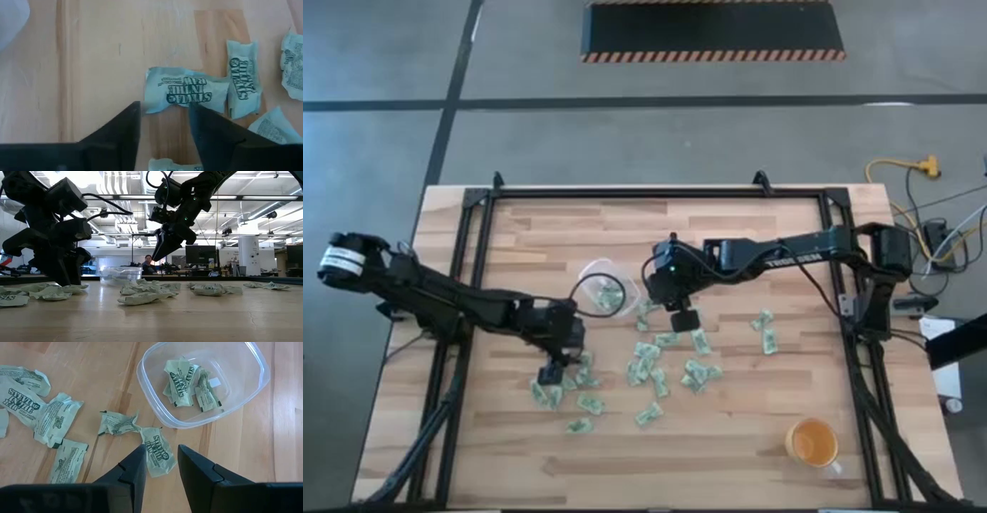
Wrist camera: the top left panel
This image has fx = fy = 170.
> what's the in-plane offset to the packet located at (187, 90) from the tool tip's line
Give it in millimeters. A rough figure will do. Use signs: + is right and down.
14, -11
